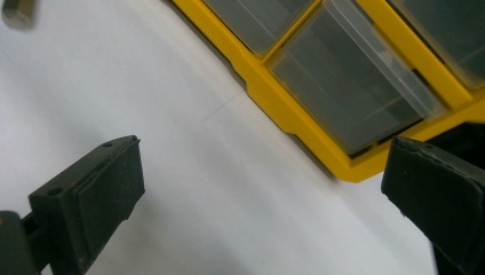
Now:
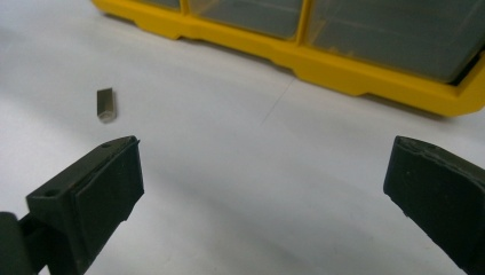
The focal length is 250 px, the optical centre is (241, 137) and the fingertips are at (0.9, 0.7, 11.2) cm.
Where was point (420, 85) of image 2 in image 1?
[332, 147]
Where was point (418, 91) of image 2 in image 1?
[329, 151]
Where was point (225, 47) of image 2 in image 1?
[191, 23]
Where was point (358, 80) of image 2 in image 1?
[293, 120]
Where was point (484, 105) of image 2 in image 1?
[361, 181]
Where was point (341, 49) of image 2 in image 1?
[290, 87]
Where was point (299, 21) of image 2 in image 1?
[272, 46]
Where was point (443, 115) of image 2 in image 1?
[335, 176]
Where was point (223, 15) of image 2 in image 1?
out of view
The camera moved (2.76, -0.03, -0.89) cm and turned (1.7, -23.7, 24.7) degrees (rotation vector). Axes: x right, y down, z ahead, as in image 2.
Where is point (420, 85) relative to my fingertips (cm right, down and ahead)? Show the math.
In image 1: (332, 147)
Lens distortion: small
Without the rotation = (332, 147) rotated by (-1.7, 23.7, -24.7) degrees = (472, 81)
Disparity in x = 472 - 420 = 52 px
Pixels from centre = 472 - 241 = 231 px
Depth = (focal length * move right - pixels from centre * move ahead) / disparity = (250 * 2.76 - 231 * (-0.89)) / 52 = (690 - (-205.59)) / 52 = 895.59 / 52 = 17.2 cm
Right of the camera = (x - centre x) * depth / focal length = (420 - 241) * 17.2 / 250 = 12.3 cm
Down from the camera = (y - centre y) * depth / focal length = (85 - 137) * 17.2 / 250 = -3.6 cm
Offset = (right, down, depth) - fingertips = (12.3, -3.6, 17.2) - (0.9, 0.7, 11.2) = (11.4, -4.3, 6.0) cm
Between the fingers? no
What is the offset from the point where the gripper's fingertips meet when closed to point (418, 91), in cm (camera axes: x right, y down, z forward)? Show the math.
In image 1: (329, 151)
Lens distortion: small
Without the rotation = (329, 151) rotated by (-1.7, 23.7, -24.7) degrees = (470, 88)
Disparity in x = 470 - 418 = 52 px
Pixels from centre = 470 - 241 = 229 px
Depth = (focal length * move right - pixels from centre * move ahead) / disparity = (250 * 2.76 - 229 * (-0.89)) / 52 = (690 - (-203.81)) / 52 = 893.81 / 52 = 17.2 cm
Right of the camera = (x - centre x) * depth / focal length = (418 - 241) * 17.2 / 250 = 12.2 cm
Down from the camera = (y - centre y) * depth / focal length = (91 - 137) * 17.2 / 250 = -3.2 cm
Offset = (right, down, depth) - fingertips = (12.2, -3.2, 17.2) - (0.9, 0.7, 11.2) = (11.3, -3.9, 6.0) cm
Between the fingers? no
